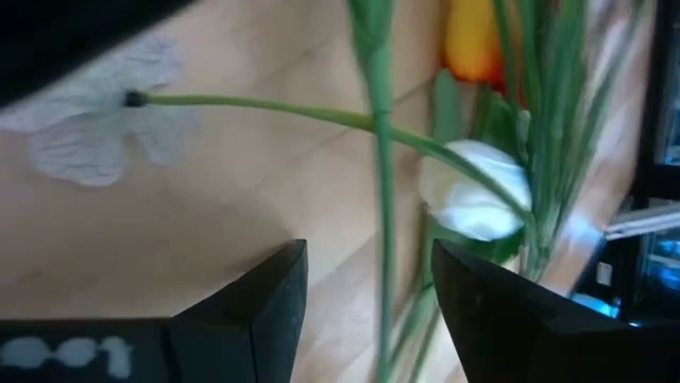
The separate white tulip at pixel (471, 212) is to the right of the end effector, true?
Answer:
yes
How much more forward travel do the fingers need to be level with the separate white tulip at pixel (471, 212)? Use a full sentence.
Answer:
For the fingertips to be even with the separate white tulip at pixel (471, 212), the arm must advance 0.006 m.
